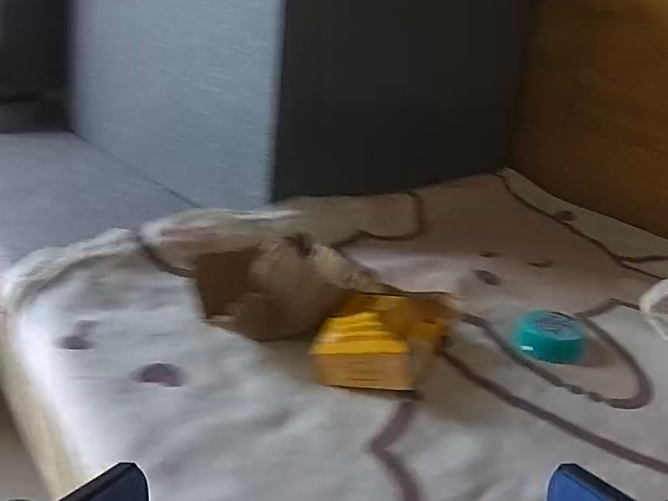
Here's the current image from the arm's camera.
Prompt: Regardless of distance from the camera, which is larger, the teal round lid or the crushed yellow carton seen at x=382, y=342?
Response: The crushed yellow carton

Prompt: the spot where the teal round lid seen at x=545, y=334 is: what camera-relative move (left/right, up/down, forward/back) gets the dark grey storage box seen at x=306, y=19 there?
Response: Right: 0.168 metres, then down: 0.268 metres, then back: 0.076 metres

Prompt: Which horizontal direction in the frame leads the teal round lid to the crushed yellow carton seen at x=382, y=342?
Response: Left

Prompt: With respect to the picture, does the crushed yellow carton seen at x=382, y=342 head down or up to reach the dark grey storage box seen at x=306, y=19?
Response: Up

